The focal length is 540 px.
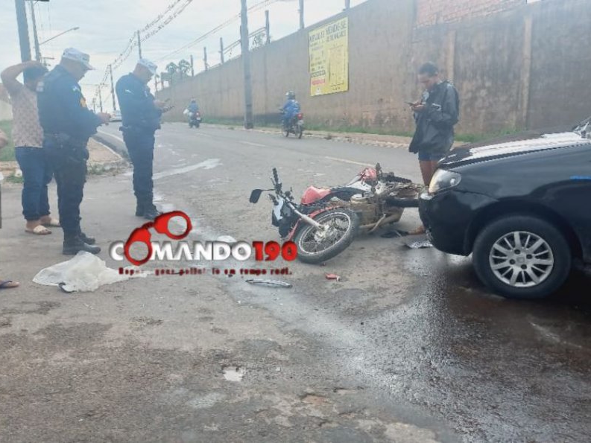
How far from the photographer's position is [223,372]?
3.13 m

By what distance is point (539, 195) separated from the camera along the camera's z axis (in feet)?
12.8

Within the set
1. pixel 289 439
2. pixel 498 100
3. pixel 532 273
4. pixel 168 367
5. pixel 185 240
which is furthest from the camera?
pixel 498 100

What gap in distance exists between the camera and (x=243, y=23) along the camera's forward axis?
102ft

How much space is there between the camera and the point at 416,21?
19347 millimetres

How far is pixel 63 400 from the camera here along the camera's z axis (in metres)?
2.83

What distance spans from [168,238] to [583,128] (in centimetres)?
442

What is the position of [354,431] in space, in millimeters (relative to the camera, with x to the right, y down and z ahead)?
(276, 986, 2539)

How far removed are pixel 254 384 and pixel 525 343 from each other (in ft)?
5.63

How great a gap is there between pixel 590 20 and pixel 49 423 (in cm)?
1458

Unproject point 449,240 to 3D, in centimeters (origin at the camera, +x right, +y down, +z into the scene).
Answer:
(123, 15, 433)

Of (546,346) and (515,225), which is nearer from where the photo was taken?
(546,346)

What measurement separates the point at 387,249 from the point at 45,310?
327 cm

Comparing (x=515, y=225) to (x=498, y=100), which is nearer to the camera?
(x=515, y=225)

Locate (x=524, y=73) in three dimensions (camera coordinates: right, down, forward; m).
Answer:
(6.34, -4.11, 15.00)

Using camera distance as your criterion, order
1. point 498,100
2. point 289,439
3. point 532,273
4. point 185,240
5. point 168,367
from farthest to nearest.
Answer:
1. point 498,100
2. point 185,240
3. point 532,273
4. point 168,367
5. point 289,439

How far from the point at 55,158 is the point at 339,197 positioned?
9.72ft

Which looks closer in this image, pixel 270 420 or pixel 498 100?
pixel 270 420

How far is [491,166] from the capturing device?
4122 millimetres

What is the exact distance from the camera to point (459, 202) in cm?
422

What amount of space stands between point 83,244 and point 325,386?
3667 mm

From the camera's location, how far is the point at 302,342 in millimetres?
3523

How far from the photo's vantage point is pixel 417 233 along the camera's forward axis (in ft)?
20.1
